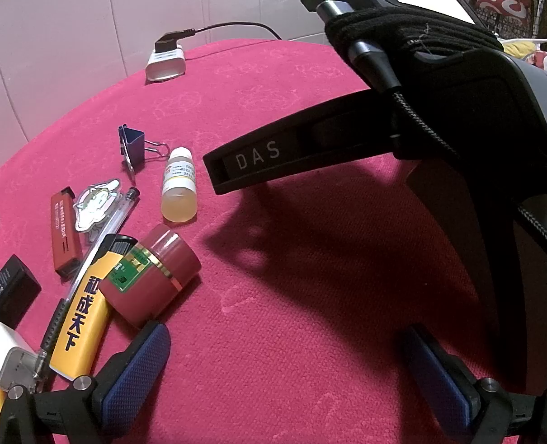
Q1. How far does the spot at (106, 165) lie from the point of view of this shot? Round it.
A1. 20 cm

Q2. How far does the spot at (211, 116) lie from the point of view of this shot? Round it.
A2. 24 cm

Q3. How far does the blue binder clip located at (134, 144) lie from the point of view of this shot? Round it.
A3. 17 cm

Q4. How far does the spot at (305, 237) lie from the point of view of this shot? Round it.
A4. 14 cm

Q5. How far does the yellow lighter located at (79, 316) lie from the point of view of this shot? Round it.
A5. 10 cm

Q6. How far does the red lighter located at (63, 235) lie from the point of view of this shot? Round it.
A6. 13 cm

